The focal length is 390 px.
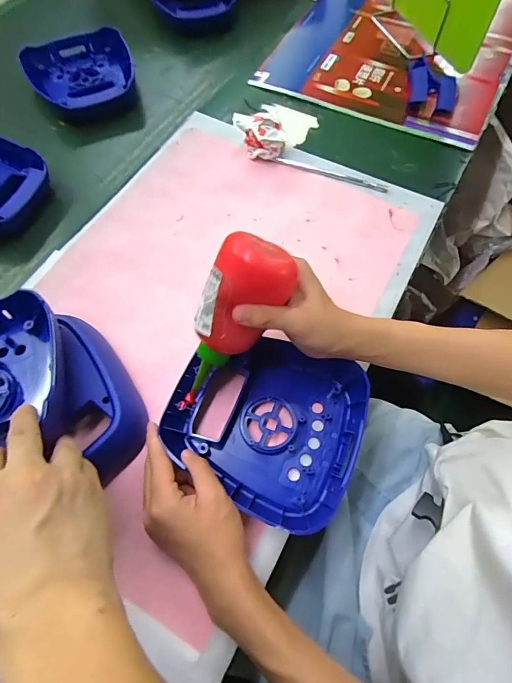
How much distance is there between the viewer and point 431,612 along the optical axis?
340 mm

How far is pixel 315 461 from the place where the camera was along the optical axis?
0.38 meters

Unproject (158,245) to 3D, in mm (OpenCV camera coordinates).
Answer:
(-126, -125, 503)

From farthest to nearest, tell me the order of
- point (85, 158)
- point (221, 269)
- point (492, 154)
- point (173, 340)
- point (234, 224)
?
1. point (492, 154)
2. point (85, 158)
3. point (234, 224)
4. point (173, 340)
5. point (221, 269)

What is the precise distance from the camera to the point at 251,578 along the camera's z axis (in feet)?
1.00

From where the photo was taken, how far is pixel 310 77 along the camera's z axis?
0.64 m

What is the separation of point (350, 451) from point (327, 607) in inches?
7.64

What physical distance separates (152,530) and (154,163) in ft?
1.56

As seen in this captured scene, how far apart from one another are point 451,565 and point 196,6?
895mm

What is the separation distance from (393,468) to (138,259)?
432 millimetres

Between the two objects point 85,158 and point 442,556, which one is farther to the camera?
point 85,158

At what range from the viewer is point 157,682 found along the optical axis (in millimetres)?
179

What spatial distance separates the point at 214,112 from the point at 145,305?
362 mm

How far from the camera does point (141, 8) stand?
84.2cm

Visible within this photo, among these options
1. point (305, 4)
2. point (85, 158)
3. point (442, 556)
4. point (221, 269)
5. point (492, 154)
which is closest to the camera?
point (221, 269)

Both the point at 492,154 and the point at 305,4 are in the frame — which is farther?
the point at 492,154

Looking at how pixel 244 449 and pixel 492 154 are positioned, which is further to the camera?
pixel 492 154

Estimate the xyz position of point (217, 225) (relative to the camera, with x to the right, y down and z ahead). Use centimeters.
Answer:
(-5.2, -15.5, 51.9)

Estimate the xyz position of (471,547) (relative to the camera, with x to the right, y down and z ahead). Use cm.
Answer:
(19.5, 18.6, 35.1)

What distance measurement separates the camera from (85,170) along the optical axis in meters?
0.58

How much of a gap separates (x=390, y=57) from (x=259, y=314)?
2.104ft

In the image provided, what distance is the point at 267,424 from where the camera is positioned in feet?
1.29

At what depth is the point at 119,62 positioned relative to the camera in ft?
2.15
